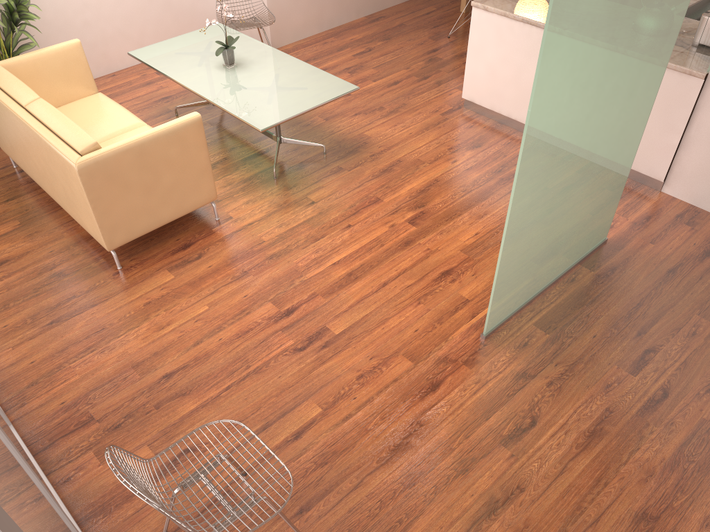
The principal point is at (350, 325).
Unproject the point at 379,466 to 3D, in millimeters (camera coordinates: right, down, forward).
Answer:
(142, 692, 2998)

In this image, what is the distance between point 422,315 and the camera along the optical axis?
146 inches

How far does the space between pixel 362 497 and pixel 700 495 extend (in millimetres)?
1581

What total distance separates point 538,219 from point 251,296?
1778mm

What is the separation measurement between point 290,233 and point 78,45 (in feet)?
7.64

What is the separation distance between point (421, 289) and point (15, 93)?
3.00 meters

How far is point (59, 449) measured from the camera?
3097 millimetres

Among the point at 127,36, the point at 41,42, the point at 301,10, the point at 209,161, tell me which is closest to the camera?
the point at 209,161

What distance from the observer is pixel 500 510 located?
2.82 m

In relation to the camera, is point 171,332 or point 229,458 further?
point 171,332

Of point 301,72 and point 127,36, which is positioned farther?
point 127,36

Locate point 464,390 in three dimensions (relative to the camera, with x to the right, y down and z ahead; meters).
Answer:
(0.62, 0.35, 3.31)

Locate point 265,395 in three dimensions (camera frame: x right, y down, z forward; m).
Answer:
(-0.46, 0.38, 3.31)

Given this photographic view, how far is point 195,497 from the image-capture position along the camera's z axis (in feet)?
9.52

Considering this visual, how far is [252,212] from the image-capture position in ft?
14.7

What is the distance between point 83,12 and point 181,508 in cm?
505

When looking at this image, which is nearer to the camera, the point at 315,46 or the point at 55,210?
the point at 55,210

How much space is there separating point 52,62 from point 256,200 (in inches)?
75.3

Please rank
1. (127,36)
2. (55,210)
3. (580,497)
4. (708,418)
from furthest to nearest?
(127,36), (55,210), (708,418), (580,497)

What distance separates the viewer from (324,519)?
2.81m

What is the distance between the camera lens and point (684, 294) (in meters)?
3.81

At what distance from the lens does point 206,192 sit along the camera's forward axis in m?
4.22

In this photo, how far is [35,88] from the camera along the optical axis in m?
4.69
